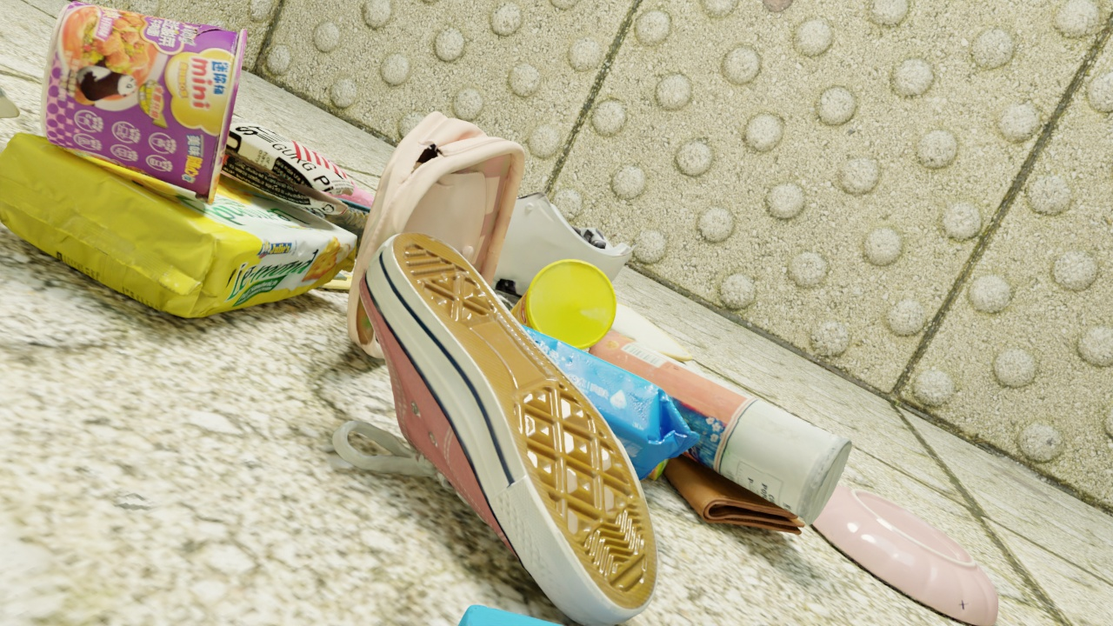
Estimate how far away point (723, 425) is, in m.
0.610
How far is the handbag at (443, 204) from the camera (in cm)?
62.6
